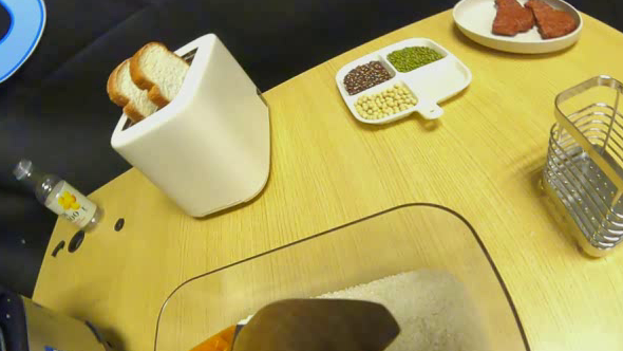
viewer distance to pixel (x=449, y=251) = 26 centimeters
camera range to pixel (x=308, y=110) = 48 centimeters
distance from camera to pixel (x=204, y=72) = 34 centimeters
distance camera to pixel (x=124, y=26) = 47 centimeters
nearest to cam (pixel (x=97, y=58)|pixel (x=381, y=271)) = Pixel (x=381, y=271)
pixel (x=204, y=72) ↔ pixel (x=124, y=26) distance = 29 centimeters
